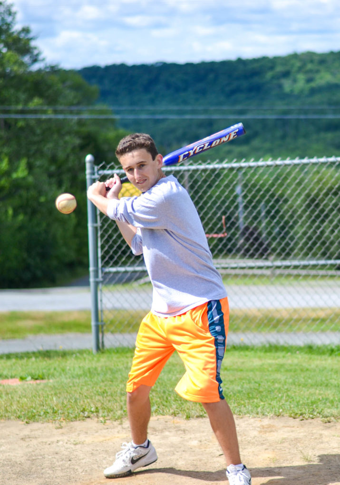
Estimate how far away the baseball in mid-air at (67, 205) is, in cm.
748.2
